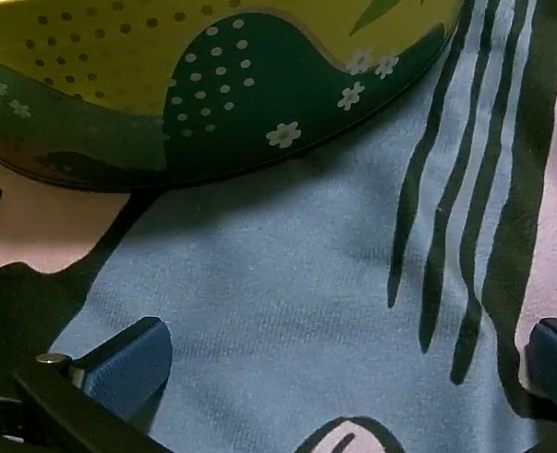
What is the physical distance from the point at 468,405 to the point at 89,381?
0.089 metres

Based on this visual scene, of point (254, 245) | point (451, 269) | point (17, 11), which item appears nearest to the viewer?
point (17, 11)

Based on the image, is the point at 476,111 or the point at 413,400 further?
the point at 476,111

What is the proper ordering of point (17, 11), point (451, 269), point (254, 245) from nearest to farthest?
point (17, 11) → point (451, 269) → point (254, 245)

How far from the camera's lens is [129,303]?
16.4 cm

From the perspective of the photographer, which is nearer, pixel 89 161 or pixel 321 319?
pixel 321 319

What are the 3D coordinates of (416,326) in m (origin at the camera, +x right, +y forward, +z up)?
(0.037, 0.144, -0.027)

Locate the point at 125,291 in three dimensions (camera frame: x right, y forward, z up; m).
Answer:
(-0.048, 0.166, -0.020)

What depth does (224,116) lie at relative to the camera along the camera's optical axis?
0.165 m

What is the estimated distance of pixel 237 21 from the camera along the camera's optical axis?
0.139 m

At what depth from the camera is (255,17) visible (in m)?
0.139

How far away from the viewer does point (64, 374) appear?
0.306 feet

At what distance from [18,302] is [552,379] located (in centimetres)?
15.7

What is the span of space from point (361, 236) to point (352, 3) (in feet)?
0.226

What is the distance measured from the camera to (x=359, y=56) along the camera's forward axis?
0.167 metres

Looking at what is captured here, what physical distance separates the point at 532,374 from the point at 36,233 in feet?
0.532

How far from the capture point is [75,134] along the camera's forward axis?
0.166m

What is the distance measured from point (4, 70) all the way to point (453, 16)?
0.165 metres

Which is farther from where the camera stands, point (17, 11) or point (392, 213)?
point (392, 213)

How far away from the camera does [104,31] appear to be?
133mm

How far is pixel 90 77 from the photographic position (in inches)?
5.74

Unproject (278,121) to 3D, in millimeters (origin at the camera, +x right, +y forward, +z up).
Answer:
(0, 173, 33)

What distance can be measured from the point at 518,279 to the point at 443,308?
2.4 cm
